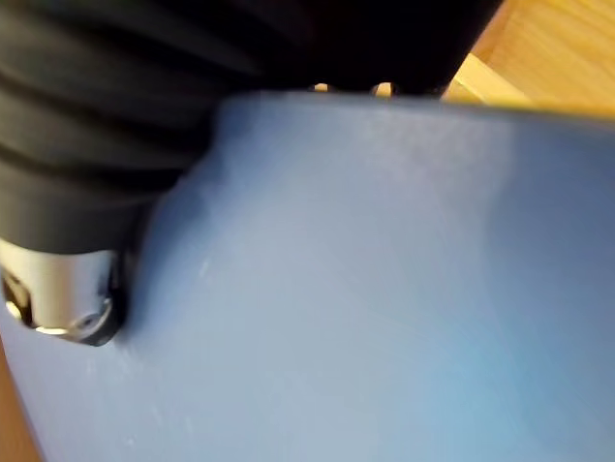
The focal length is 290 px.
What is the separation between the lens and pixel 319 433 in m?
0.058

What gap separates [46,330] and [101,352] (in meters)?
0.024

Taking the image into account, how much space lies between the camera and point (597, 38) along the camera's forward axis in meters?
0.390

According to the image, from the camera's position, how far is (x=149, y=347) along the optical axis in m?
0.088

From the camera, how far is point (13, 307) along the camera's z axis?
8.3 cm

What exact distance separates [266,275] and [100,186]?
0.041 meters

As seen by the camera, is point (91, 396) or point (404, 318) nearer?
point (404, 318)

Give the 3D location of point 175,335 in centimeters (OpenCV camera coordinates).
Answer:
(-3.8, 3.0, 8.2)

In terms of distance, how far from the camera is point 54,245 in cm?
6.9

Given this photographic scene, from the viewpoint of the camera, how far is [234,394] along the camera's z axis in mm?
71

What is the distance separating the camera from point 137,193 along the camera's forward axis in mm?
66

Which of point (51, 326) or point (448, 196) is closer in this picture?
point (448, 196)

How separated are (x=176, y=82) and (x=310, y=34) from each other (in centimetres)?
3.2

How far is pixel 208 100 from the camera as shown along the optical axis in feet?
0.204

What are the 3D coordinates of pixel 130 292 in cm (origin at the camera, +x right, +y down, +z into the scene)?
(-5.4, 1.9, 8.7)

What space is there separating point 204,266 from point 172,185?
0.070 feet

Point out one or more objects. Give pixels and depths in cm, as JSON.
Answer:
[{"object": "folder", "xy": [384, 289], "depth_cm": 4.9}]
